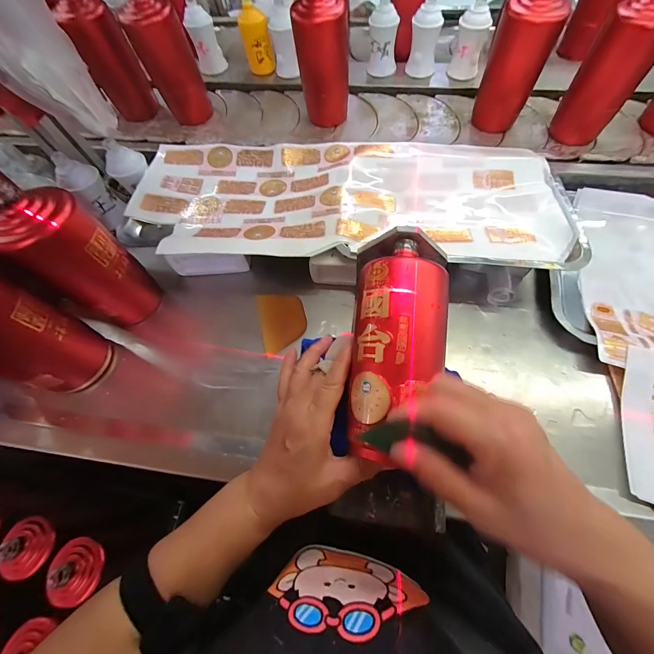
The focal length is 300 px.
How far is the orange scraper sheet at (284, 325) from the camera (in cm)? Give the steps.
Opposite edges: (275, 294), (275, 355)
Actual span: about 8.0 cm
Span in pixels = 355 - 294 = 61 px
Distance from the camera = focal length * actual span / span in pixels = 300 * 8.0 / 61 = 39.3 cm
